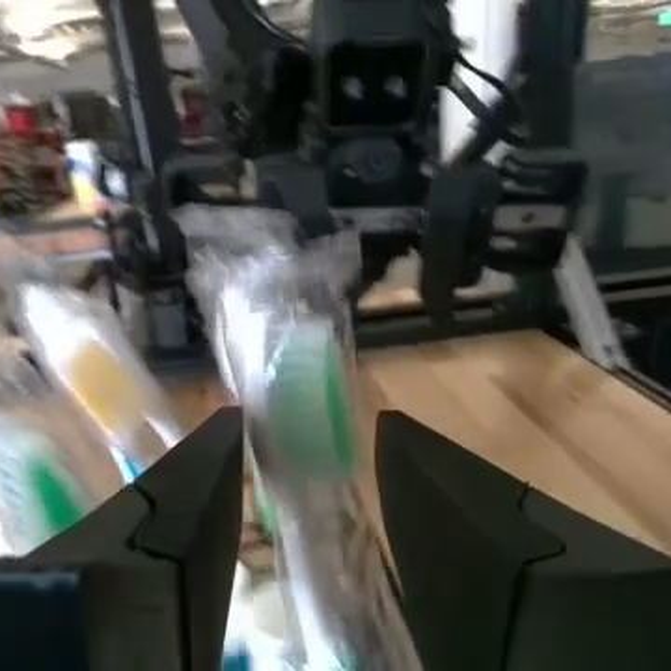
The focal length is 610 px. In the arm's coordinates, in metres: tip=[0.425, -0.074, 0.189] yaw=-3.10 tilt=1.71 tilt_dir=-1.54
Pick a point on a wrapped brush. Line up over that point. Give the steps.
Wrapped brush: pixel (291, 381)
Going straight down, the gripper lands at: (323, 594)
Error right in the picture ≈ -0.004 m
Error up in the picture ≈ 0.010 m
Picture right, in the arm's axes = (cos(yaw), sin(yaw)) = (cos(-3.10), sin(-3.10)) = (-0.999, -0.042)
Picture up, in the arm's axes = (-sin(yaw), cos(yaw)) = (0.042, -0.999)
Move = error right × picture right + error up × picture up = -0.004 × (-0.999, -0.042) + 0.010 × (0.042, -0.999) = (0.004, -0.010) m
New position = tip + move = (0.425, -0.074) + (0.004, -0.010) = (0.429, -0.084) m
Distance to move = √(0.004² + (-0.010)²) = 0.011 m
Lined up before the move (within 0.02 m)? 0.011 < 0.02, so yes
